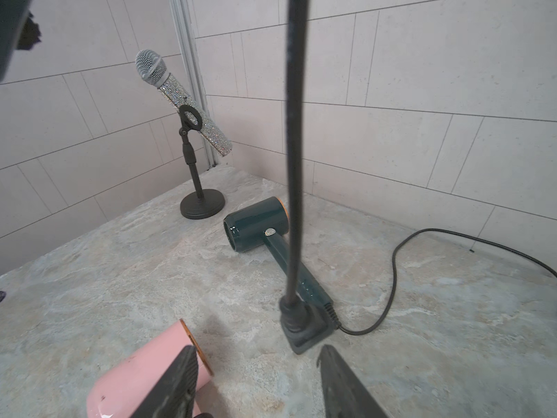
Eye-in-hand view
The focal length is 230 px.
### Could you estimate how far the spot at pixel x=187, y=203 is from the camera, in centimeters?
59.1 cm

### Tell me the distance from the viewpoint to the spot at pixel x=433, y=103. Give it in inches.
16.0 in

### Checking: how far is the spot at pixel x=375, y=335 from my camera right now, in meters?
0.321 m

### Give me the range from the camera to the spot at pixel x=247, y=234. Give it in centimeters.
42.3 cm

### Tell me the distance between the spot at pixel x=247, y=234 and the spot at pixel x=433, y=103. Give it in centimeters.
36.2 cm

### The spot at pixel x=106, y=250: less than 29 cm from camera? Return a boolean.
False

